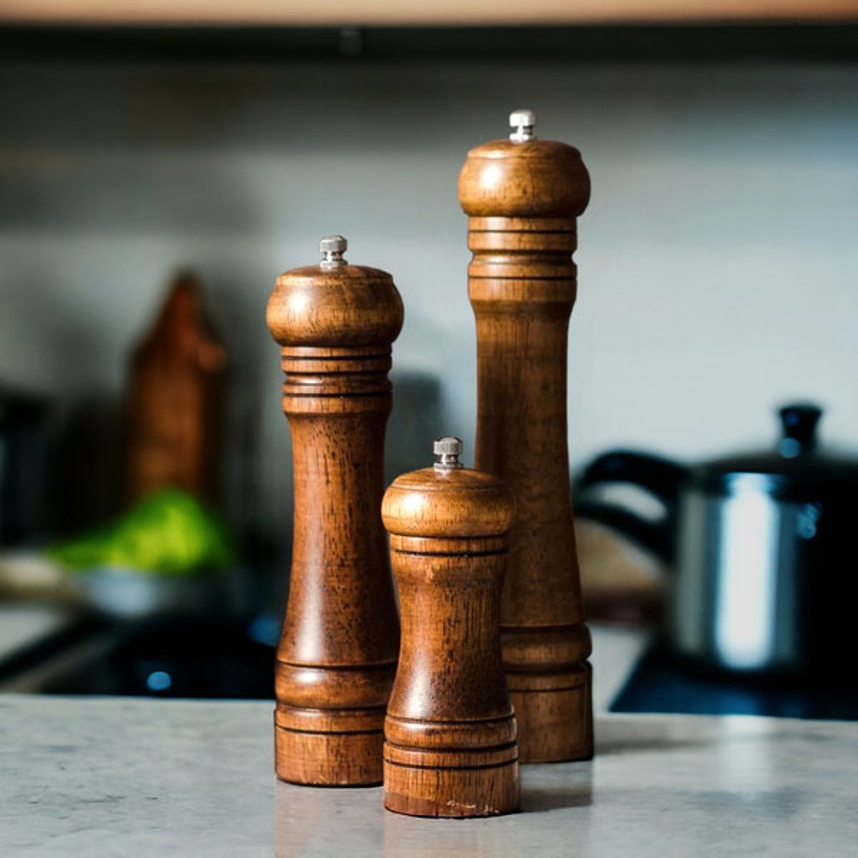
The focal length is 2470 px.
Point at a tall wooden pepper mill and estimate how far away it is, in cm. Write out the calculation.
Position in the image: (534, 419)
Edge pixels: (516, 110), (551, 757)
Apparent size = √((551 - 516)² + (757 - 110)²) = 648 px
Real size ≈ 27.7 cm
Distance from the camera = focal length × real size / apparent size = 2470 × 27.7 / 648 = 105.6 cm
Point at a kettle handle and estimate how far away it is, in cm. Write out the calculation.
Position in the image: (639, 476)
Edge pixels: (588, 465), (675, 525)
Apparent size = √((675 - 588)² + (525 - 465)²) = 106 px
Real size ≈ 6.9 cm
Distance from the camera = focal length × real size / apparent size = 2470 × 6.9 / 106 = 160.8 cm
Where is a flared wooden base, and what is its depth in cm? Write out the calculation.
Position in the image: (451, 782)
Edge pixels: (385, 781), (518, 784)
Apparent size = √((518 - 385)² + (784 - 781)²) = 133 px
Real size ≈ 5.2 cm
Distance from the camera = focal length × real size / apparent size = 2470 × 5.2 / 133 = 96.6 cm
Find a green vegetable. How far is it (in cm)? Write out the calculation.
Position in the image: (155, 539)
Edge pixels: (49, 551), (229, 532)
Apparent size = √((229 - 49)² + (551 - 532)²) = 181 px
Real size ≈ 12.3 cm
Distance from the camera = focal length × real size / apparent size = 2470 × 12.3 / 181 = 167.9 cm
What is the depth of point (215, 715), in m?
1.156
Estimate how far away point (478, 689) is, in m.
0.968
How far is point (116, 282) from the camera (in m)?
1.693
